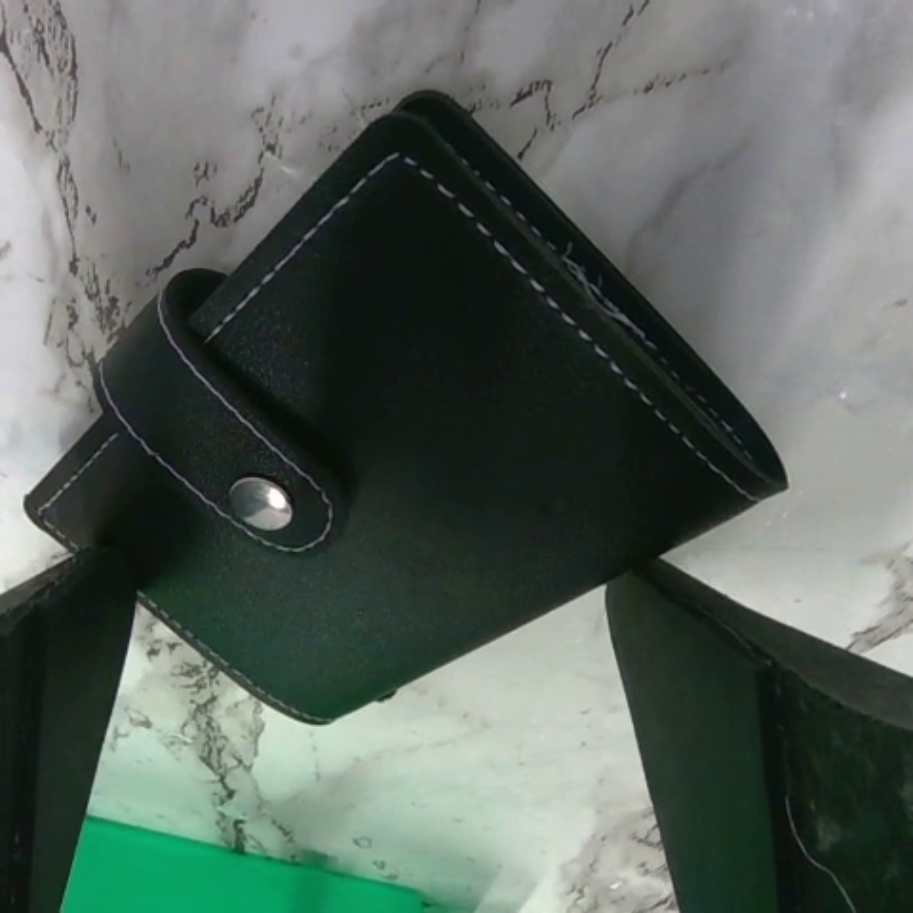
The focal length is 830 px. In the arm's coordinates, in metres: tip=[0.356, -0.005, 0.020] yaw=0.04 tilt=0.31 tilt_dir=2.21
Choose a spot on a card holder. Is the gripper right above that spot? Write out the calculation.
Card holder: at (417, 432)
Spot straight below the gripper: (368, 566)
Gap right in the picture ≈ 0.011 m
Gap up in the picture ≈ 0.039 m
Picture right, in the arm's axes = (cos(yaw), sin(yaw)) = (cos(0.04), sin(0.04)) = (0.999, 0.040)
Picture up, in the arm's axes = (-sin(yaw), cos(yaw)) = (-0.040, 0.999)
Move = gap right * picture right + gap up * picture up = 0.011 * (0.999, 0.040) + 0.039 * (-0.040, 0.999) = (0.009, 0.039) m
New position = tip + move = (0.356, -0.005) + (0.009, 0.039) = (0.365, 0.034) m
Length of the move = sqrt(0.009^2 + 0.039^2) = 0.040 m
Lined up (within 0.02 m)? 0.040 >= 0.02, so no
